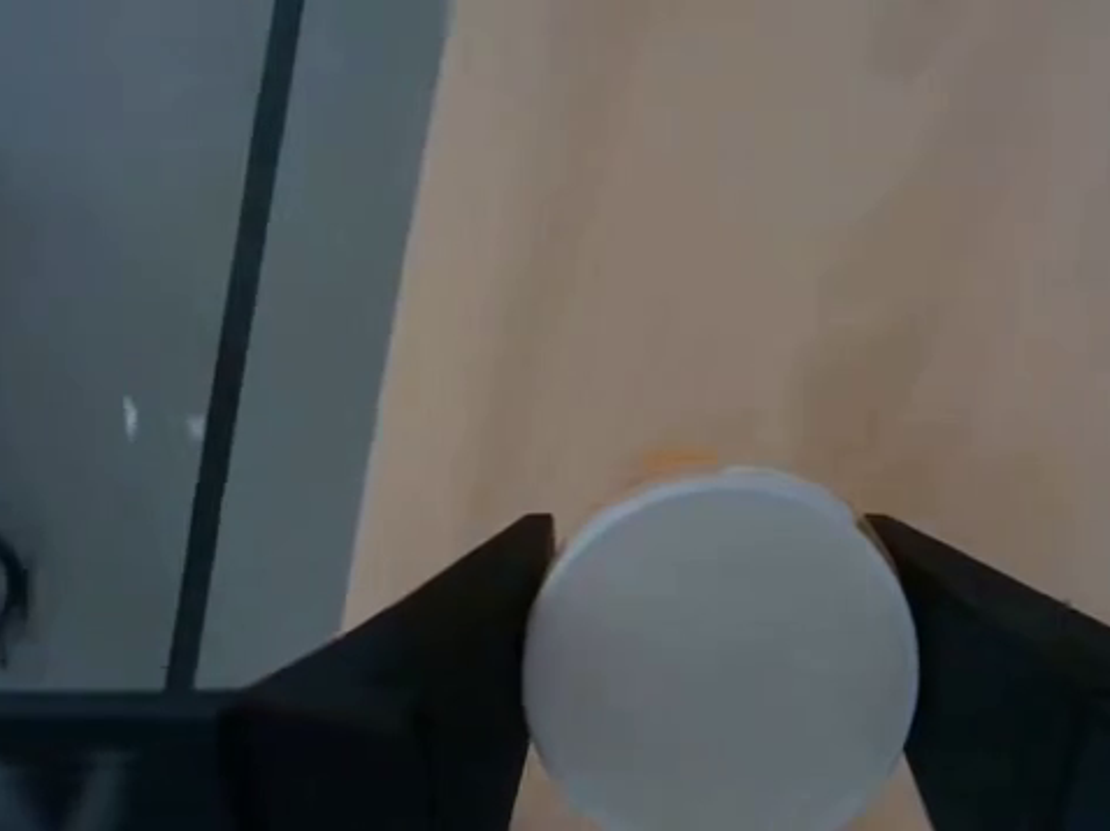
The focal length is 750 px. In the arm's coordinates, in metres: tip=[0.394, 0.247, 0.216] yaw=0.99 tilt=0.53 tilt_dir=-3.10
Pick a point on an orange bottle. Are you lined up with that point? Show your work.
Orange bottle: at (718, 662)
Where the gripper would land: (717, 555)
Error right in the image ~ 0.007 m
Error up in the image ~ -0.009 m
Image right, in the arm's axes = (cos(yaw), sin(yaw)) = (cos(0.99), sin(0.99)) = (0.549, 0.836)
Image up, in the arm's axes = (-sin(yaw), cos(yaw)) = (-0.836, 0.549)
Move = error right * image right + error up * image up = 0.007 * (0.549, 0.836) + (-0.009) * (-0.836, 0.549) = (0.011, 0.001) m
Target = tip + move = (0.394, 0.247) + (0.011, 0.001) = (0.405, 0.248) m
Length of the move = sqrt(0.011**2 + 0.001**2) = 0.011 m
Lined up (within 0.02 m)? 0.011 < 0.02, so yes
